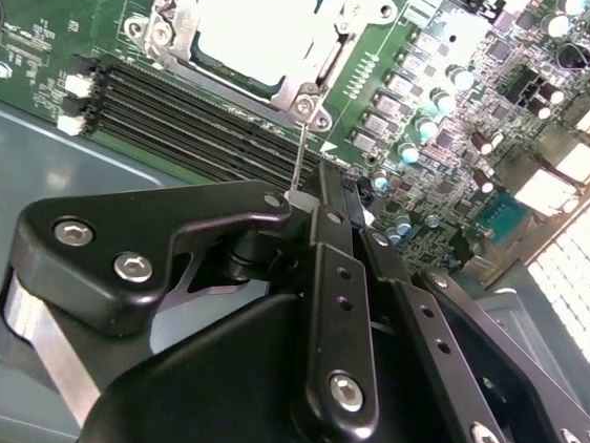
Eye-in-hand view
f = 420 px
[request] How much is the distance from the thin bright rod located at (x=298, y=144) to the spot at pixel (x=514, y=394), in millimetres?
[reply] 149 mm
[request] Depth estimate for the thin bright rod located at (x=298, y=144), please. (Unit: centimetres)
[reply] 20.9 cm
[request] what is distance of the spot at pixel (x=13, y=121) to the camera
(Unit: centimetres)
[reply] 20.0 cm
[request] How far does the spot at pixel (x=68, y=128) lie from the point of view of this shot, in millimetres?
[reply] 191 mm
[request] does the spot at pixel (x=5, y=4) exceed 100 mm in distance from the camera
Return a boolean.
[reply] true
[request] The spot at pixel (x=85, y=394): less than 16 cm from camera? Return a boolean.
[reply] true
